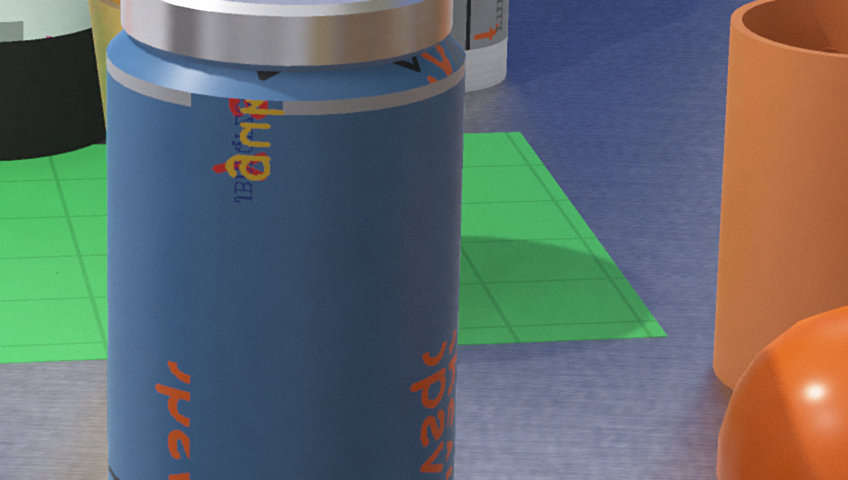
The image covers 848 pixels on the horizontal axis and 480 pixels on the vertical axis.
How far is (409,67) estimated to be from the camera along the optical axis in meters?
0.809

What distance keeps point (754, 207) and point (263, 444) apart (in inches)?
8.47

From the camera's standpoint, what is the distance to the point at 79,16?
3.914ft

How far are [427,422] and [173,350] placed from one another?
2.42 inches

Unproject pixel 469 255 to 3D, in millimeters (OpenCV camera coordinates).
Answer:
(14, 5, 1111)

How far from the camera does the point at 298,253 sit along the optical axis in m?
0.805

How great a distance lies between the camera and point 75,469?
94.0 cm

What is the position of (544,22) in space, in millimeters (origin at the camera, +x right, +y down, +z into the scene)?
(45, -81, 1377)

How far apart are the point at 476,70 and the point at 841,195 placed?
0.330 metres

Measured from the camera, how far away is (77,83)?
3.934 feet

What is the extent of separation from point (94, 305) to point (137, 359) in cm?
23.3

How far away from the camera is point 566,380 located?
3.317ft

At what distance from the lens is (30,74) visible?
1.186 m

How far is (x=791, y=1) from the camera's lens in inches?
40.10

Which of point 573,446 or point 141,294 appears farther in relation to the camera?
point 573,446

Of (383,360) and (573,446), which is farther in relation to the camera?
(573,446)

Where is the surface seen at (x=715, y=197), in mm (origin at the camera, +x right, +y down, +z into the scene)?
(93, -14, 1174)

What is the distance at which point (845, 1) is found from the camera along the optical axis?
102.3cm

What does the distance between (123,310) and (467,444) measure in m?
0.159

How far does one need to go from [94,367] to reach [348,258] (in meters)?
0.219
